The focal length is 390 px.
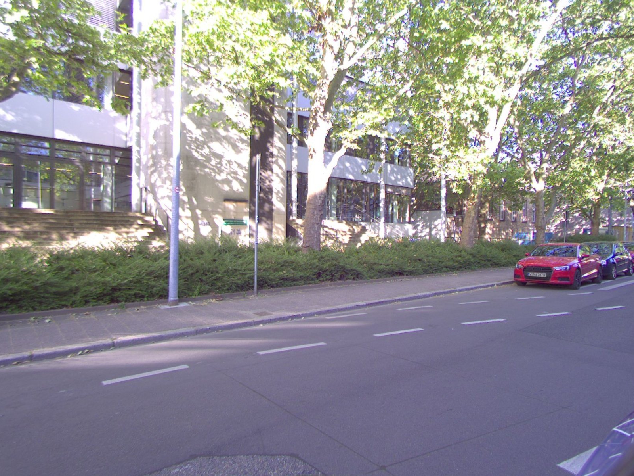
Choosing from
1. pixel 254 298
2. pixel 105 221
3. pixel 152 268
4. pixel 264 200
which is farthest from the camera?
pixel 264 200

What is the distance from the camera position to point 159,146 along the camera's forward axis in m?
16.4

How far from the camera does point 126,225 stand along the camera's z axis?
14.7 m

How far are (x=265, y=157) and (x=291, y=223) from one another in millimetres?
3779

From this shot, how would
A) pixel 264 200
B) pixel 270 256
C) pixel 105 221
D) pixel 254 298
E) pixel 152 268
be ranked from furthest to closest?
pixel 264 200 > pixel 105 221 > pixel 270 256 > pixel 254 298 > pixel 152 268

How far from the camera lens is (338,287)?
1061 cm

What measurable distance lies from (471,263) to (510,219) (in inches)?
1662

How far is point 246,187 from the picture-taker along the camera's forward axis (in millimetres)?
18326

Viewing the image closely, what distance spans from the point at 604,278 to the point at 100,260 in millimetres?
16882

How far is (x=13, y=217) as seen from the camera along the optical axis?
12801 millimetres

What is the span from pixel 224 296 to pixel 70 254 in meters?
3.21

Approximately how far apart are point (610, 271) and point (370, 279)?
10175 mm

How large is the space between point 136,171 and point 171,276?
32.4ft

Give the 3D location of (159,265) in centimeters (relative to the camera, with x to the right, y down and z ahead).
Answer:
(-344, 59, 852)

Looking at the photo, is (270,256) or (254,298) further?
(270,256)

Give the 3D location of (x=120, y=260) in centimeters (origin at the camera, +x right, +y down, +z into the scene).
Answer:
(-427, 48, 849)

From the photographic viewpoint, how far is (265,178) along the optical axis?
1905cm

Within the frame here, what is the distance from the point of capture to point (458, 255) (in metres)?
15.9

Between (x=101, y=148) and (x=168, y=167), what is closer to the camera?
(x=168, y=167)

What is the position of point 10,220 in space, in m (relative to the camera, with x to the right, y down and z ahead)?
(-9.87, -0.54, 12.47)

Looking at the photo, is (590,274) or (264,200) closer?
(590,274)

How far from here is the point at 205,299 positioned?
8.47 m

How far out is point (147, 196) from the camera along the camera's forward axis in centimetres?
1678
